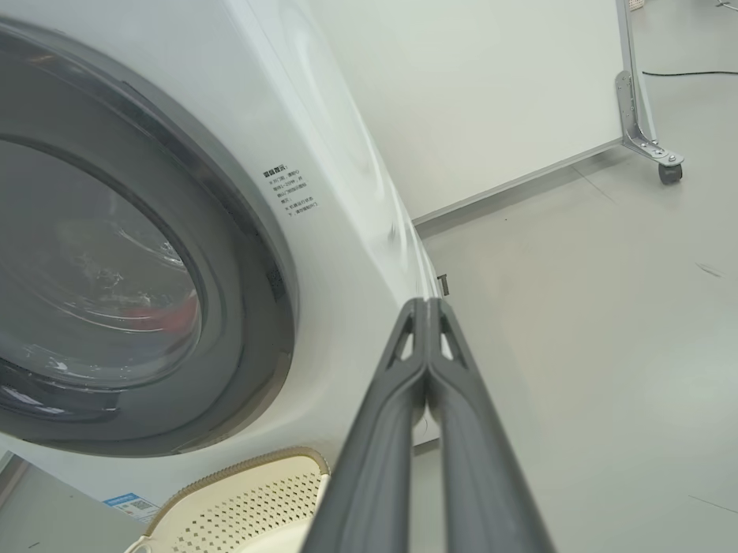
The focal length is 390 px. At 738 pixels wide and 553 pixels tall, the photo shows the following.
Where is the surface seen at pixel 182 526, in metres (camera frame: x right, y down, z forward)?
(-0.245, 0.330, 0.533)

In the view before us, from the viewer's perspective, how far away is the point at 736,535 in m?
0.330

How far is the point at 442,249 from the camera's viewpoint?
3.217 feet

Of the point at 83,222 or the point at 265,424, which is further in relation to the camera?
the point at 265,424

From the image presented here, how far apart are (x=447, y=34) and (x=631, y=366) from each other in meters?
0.687

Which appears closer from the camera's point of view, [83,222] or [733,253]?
[83,222]

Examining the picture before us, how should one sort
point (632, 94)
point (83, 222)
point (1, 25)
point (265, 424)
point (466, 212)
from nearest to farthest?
point (1, 25)
point (83, 222)
point (265, 424)
point (632, 94)
point (466, 212)

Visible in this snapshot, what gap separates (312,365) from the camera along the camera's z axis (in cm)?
44.6

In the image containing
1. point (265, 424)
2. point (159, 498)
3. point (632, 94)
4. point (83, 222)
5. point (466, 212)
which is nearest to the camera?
point (83, 222)

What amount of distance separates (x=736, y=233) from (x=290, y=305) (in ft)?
2.433

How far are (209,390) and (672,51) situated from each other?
1.793 meters

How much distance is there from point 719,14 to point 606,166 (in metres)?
1.163

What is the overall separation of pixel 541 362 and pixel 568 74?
623 mm

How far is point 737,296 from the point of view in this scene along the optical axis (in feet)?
1.677

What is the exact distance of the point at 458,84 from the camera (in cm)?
80.5

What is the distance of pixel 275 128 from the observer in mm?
303

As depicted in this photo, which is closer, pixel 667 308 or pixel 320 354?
pixel 320 354

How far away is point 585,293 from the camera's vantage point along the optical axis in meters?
0.653

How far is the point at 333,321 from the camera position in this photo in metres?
0.410

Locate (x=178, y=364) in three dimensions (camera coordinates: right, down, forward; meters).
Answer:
(-0.200, 0.094, 0.433)

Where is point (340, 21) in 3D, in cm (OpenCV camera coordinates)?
(-5.4, -49.0, 74.5)

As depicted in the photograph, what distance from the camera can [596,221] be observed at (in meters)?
0.785

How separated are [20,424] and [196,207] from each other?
0.361 m
